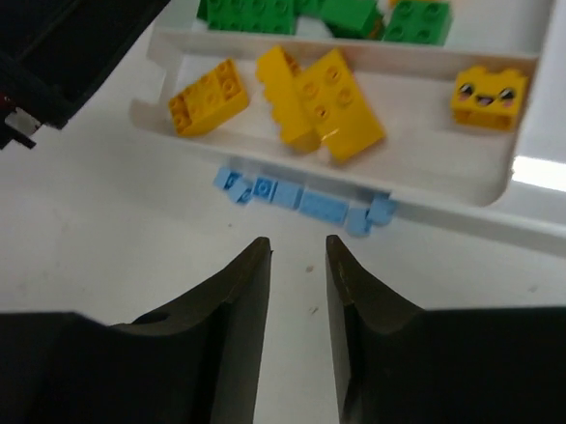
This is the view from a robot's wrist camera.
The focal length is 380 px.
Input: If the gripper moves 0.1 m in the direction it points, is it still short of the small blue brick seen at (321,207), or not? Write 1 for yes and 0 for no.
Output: 0
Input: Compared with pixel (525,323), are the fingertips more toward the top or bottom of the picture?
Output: top
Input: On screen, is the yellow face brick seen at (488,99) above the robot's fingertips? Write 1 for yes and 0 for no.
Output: 1
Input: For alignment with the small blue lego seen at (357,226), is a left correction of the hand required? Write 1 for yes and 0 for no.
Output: 0
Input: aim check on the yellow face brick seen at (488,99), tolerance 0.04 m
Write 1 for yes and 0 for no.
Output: 0
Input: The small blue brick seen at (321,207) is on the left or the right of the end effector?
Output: right
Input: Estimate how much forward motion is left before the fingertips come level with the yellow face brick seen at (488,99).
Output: 0.073 m
